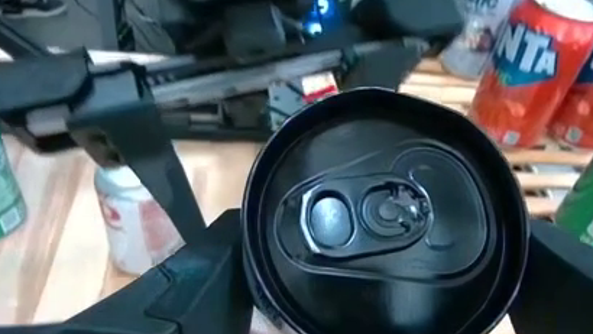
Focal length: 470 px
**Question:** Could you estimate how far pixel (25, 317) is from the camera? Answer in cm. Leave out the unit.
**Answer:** 41.6

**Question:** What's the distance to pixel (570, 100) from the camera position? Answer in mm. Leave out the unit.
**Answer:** 371

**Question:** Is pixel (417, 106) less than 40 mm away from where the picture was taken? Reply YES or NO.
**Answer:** NO

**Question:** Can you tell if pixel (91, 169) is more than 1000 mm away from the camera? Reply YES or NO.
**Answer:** NO

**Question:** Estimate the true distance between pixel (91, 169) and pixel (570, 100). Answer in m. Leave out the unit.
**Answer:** 0.488

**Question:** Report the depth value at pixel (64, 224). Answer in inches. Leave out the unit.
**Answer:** 19.2

